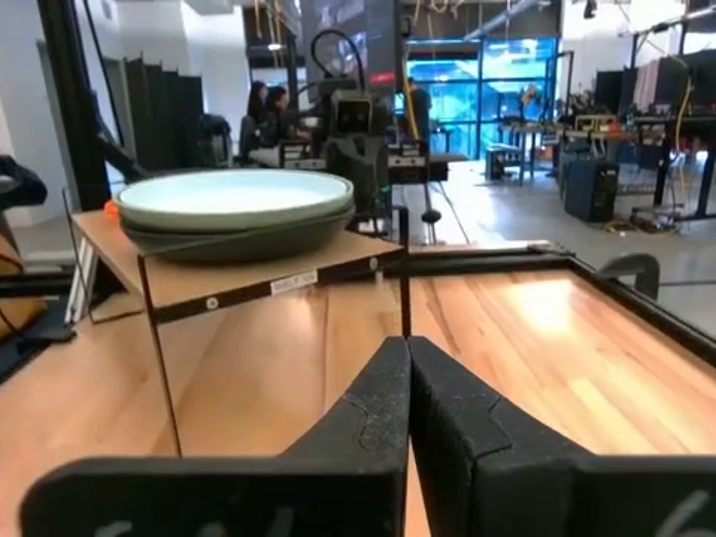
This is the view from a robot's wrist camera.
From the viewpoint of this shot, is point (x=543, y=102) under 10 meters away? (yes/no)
Yes.
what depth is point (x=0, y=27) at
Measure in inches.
The camera is 182.9 inches from point (x=0, y=27).
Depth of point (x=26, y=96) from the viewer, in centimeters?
Roughly 492.3 centimeters from the viewpoint.
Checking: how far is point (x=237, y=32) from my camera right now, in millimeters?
Approximately 5369 millimeters.
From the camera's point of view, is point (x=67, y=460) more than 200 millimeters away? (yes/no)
Yes.
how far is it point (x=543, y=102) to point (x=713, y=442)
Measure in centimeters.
The distance is about 586.1 centimeters.
